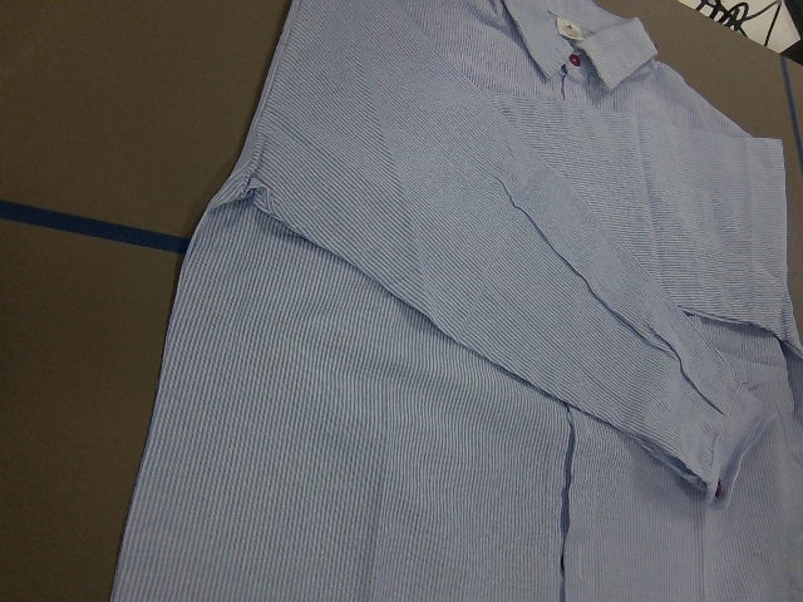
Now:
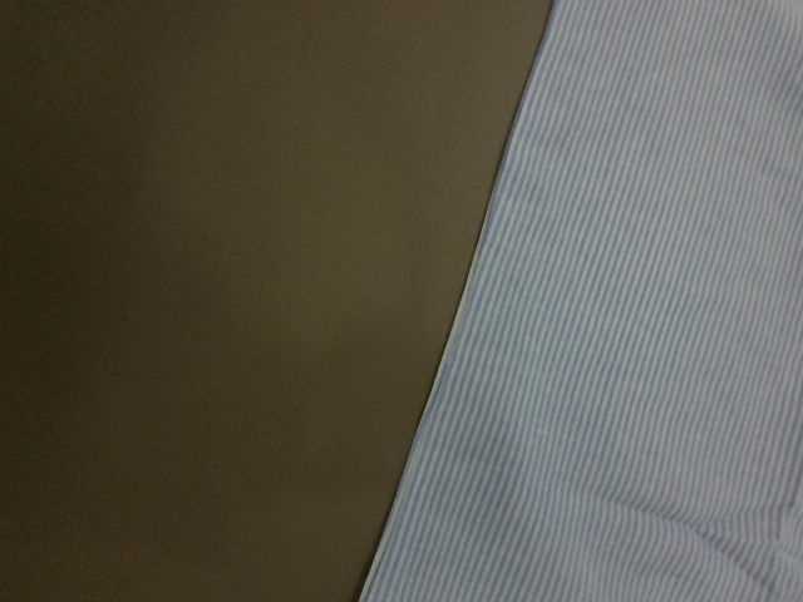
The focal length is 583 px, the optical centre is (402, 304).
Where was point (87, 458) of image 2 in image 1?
out of view
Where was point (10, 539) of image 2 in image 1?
out of view
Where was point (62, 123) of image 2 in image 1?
out of view
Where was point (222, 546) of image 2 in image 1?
out of view
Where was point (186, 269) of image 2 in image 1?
out of view
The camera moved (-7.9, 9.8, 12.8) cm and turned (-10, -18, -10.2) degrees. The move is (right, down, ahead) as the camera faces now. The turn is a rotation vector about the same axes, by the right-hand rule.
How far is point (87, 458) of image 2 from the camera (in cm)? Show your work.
Same point in image 1: out of view, so can't triangulate
Depth by eye: about 17.2 cm
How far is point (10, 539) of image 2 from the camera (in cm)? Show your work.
Same point in image 1: out of view, so can't triangulate
Depth by eye: about 16.7 cm
